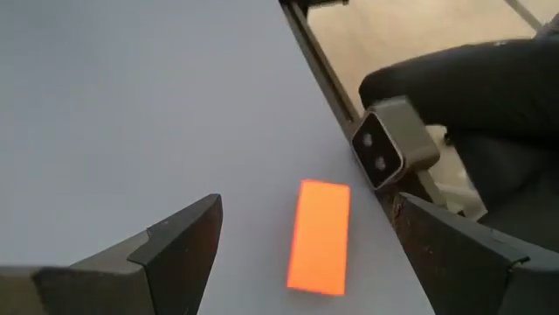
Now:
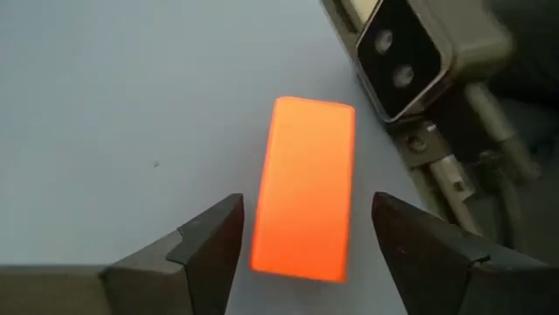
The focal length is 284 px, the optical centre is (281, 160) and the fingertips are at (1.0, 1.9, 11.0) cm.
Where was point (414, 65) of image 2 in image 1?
[385, 158]
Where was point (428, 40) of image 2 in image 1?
[392, 146]
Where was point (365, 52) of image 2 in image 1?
[357, 143]
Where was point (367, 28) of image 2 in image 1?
[357, 130]
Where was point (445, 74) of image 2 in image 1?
[402, 167]
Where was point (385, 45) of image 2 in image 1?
[369, 142]
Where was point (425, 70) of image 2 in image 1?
[392, 164]
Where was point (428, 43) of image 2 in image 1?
[392, 148]
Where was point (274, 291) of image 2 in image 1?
[297, 303]
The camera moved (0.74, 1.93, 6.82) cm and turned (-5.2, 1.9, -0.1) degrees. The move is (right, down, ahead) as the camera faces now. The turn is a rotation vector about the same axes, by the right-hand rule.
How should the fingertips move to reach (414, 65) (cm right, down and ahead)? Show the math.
Same point in image 1: (385, 158)
Lens distortion: small
Corrected for the turn = (385, 158) rotated by (5.2, -1.9, 0.1) degrees = (375, 132)
Disparity in y = 132 − 65 = 67 px
Pixels from centre = 132 − 160 = -28 px
Depth = (focal length × move down − pixels from centre × move ahead) / disparity = (284 × 1.93 − (-28) × 6.82) / 67 = (548.12 − (-190.96)) / 67 = 739.08 / 67 = 11.0 cm
Right of the camera = (x − centre x) × depth / focal length = (414 − 281) × 11.0 / 284 = 5.2 cm
Down from the camera = (y − centre y) × depth / focal length = (65 − 160) × 11.0 / 284 = -3.7 cm
From the fingertips = (right, down, depth) − fingertips = (5.2, -3.7, 11.0) − (1.0, 1.9, 11.0) = (4.2, -5.6, 0.0) cm
Is that point where the fingertips would close? no
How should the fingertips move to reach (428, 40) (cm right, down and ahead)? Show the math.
Same point in image 1: (392, 146)
Lens distortion: small
Corrected for the turn = (392, 146) rotated by (5.2, -1.9, 0.1) degrees = (382, 120)
Disparity in y = 120 − 40 = 80 px
Pixels from centre = 120 − 160 = -40 px
Depth = (focal length × move down − pixels from centre × move ahead) / disparity = (284 × 1.93 − (-40) × 6.82) / 80 = (548.12 − (-272.8)) / 80 = 820.92 / 80 = 10.3 cm
Right of the camera = (x − centre x) × depth / focal length = (428 − 281) × 10.3 / 284 = 5.3 cm
Down from the camera = (y − centre y) × depth / focal length = (40 − 160) × 10.3 / 284 = -4.4 cm
From the fingertips = (right, down, depth) − fingertips = (5.3, -4.4, 10.3) − (1.0, 1.9, 11.0) = (4.3, -6.3, -0.7) cm
Is that point where the fingertips would close? no
